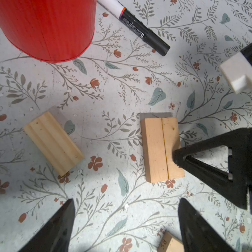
the grooved block at column 53, row 144 side relative to gripper (left/right):
left
gripper-frame vertical shift to the grooved block at column 53, row 144:
up: 7 mm
